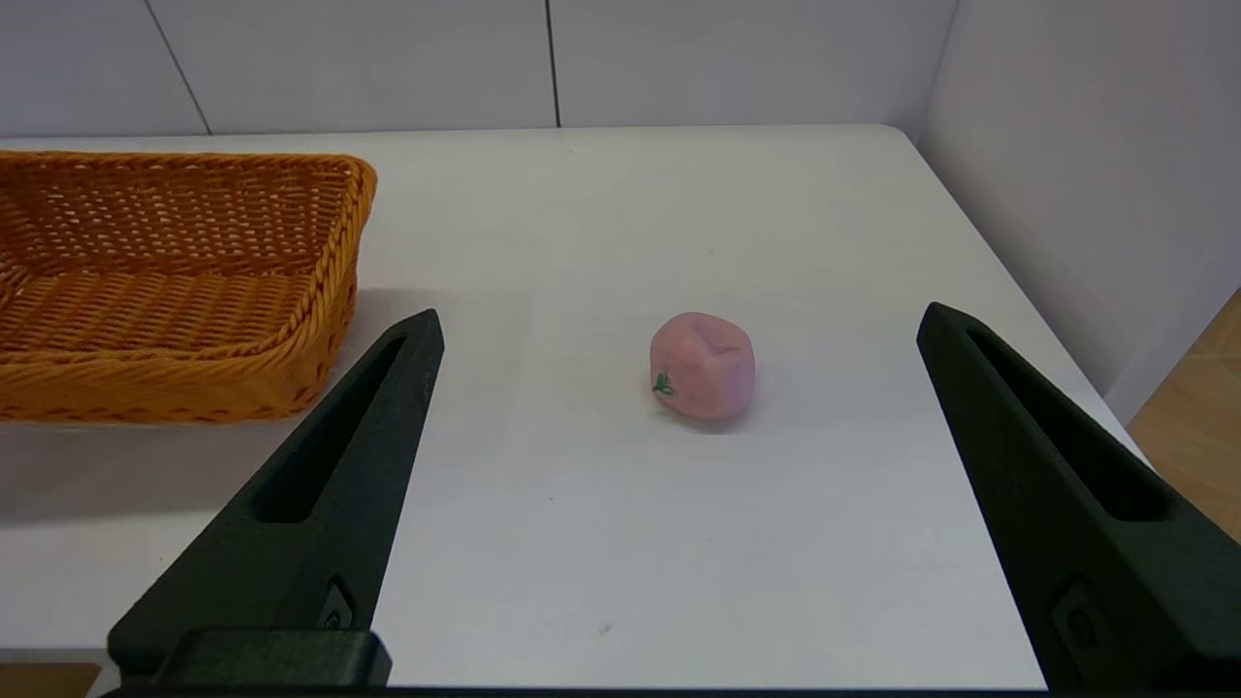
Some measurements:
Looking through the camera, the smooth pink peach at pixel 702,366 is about 0.35 m away.
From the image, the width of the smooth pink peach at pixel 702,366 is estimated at 0.06 m.
